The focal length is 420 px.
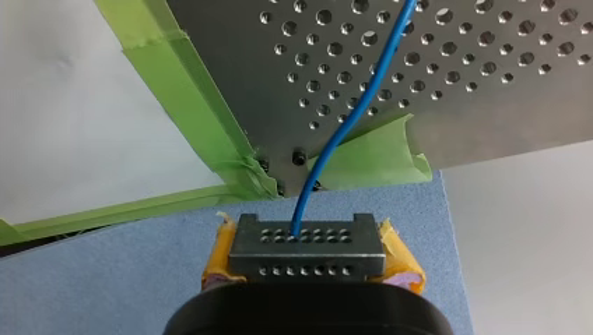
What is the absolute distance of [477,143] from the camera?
29.2cm

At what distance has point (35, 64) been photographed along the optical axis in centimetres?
27.0

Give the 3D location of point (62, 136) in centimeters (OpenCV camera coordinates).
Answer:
(-17.8, -3.3, 31.8)

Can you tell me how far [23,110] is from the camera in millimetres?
302

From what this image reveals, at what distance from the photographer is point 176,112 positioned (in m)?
0.291

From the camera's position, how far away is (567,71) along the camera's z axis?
0.246 m

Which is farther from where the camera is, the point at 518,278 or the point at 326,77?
the point at 518,278

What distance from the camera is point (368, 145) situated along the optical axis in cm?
29.4

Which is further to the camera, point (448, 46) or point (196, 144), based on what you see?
point (196, 144)

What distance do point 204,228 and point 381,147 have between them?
197 mm

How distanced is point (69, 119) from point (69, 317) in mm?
275

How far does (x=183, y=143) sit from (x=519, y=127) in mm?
234

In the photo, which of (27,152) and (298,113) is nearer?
(298,113)

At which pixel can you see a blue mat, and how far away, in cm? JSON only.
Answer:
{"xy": [105, 278], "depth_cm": 44.1}

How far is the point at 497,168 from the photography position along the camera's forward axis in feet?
1.264

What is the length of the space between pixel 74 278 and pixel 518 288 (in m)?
0.526

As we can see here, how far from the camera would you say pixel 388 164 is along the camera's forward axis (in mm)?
298

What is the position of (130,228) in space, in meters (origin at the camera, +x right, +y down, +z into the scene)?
(-0.161, 0.047, 0.405)
